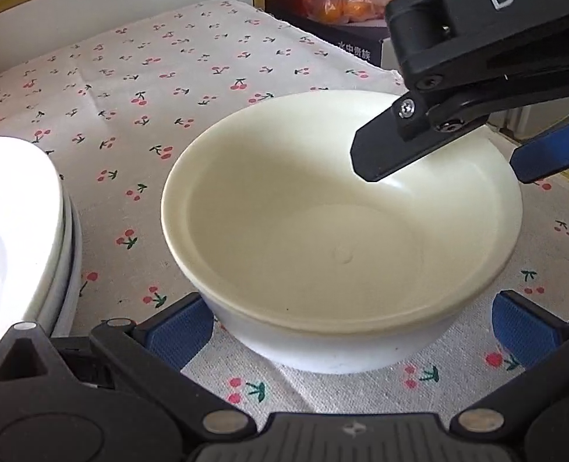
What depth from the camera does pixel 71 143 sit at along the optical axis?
0.265 meters

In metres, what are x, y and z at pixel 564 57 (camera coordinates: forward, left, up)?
(0.067, -0.054, 0.034)

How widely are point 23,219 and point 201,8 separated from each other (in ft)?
1.222

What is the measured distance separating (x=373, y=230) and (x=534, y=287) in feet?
0.251

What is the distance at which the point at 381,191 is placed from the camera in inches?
6.33

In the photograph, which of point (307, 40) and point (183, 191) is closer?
point (183, 191)

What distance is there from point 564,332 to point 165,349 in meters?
0.101

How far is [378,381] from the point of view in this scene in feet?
0.464

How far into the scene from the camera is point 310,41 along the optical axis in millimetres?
347

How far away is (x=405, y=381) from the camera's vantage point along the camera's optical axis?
0.140 meters

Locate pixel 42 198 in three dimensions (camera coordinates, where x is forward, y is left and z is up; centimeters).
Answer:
(15.6, 9.9, 1.1)

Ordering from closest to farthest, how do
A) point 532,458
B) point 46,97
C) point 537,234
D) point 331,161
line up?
point 532,458, point 331,161, point 537,234, point 46,97

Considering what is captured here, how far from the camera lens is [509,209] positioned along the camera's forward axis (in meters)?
0.117

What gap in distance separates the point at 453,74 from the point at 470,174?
0.234 ft

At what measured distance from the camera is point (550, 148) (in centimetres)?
13.9

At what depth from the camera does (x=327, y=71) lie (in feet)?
0.995

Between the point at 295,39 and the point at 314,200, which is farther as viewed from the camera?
the point at 295,39

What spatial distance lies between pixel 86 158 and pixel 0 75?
0.250 meters

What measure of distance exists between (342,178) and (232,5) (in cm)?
36.4

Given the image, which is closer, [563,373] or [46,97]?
[563,373]

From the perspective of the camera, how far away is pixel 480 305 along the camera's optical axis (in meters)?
0.158

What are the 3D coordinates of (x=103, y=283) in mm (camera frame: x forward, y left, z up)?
(180, 81, -24)

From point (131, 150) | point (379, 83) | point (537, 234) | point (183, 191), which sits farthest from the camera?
point (379, 83)
